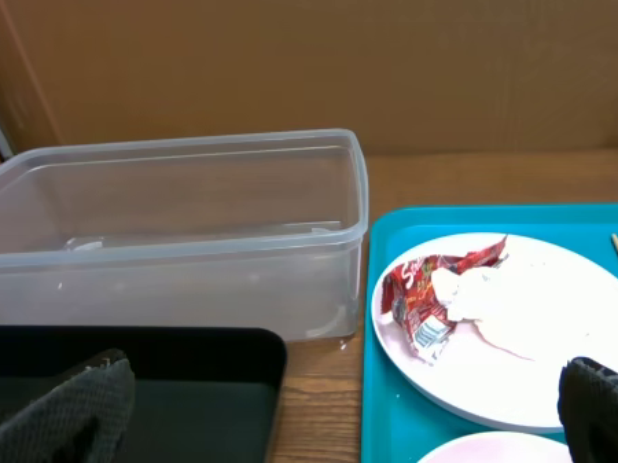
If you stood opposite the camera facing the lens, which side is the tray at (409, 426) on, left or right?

Left

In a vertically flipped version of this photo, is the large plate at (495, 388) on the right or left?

Right

